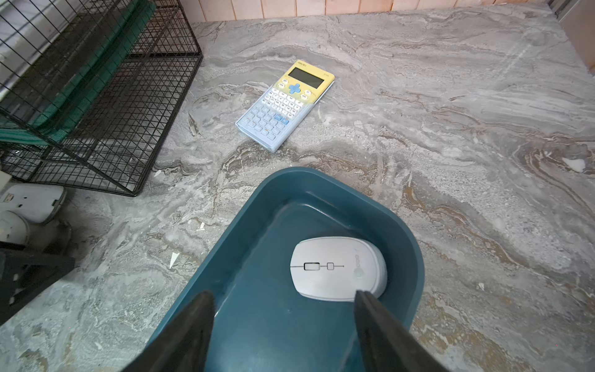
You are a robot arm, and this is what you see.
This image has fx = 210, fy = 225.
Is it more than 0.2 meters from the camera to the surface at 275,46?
Yes
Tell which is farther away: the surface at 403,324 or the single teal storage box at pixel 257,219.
The single teal storage box at pixel 257,219
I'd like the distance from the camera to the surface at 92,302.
26 centimeters
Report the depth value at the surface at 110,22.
28 centimeters
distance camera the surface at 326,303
22 centimeters
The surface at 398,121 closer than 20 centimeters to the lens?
No
